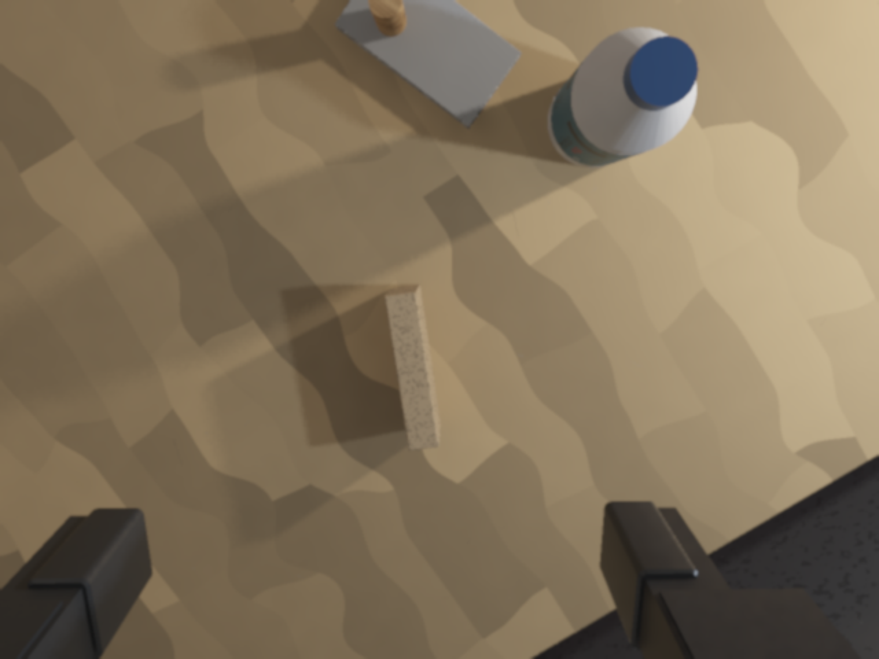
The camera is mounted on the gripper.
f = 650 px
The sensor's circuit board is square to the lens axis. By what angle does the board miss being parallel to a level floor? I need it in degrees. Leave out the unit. 10
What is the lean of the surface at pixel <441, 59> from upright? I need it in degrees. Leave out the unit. 90
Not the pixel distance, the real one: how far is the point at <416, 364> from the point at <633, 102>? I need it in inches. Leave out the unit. 7.8
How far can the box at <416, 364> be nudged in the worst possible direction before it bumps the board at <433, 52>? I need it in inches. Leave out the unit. 4.3
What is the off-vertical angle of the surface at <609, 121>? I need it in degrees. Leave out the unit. 31
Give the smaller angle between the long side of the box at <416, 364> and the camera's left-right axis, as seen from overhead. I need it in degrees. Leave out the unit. 82
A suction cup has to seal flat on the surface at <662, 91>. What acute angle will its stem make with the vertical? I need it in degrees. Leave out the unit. 0
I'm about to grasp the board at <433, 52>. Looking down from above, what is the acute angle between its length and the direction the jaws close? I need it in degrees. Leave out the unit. 37
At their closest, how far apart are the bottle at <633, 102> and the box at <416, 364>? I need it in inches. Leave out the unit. 5.1
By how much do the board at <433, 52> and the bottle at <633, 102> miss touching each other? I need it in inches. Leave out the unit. 1.3
